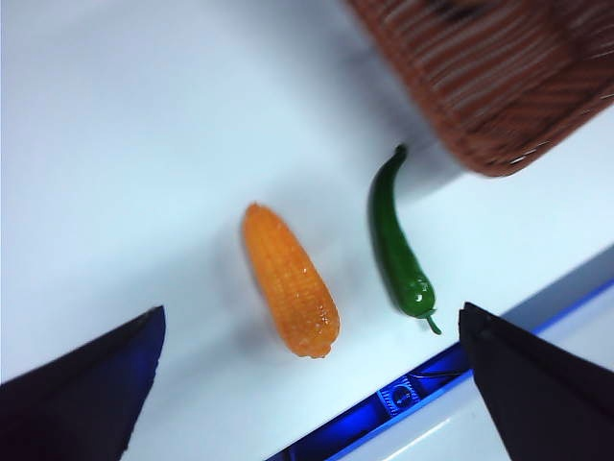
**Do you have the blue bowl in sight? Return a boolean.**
false

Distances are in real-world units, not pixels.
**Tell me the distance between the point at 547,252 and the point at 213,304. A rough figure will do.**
approx. 31 centimetres

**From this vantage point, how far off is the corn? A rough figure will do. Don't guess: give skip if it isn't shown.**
approx. 32 centimetres

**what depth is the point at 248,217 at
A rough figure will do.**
approx. 35 centimetres

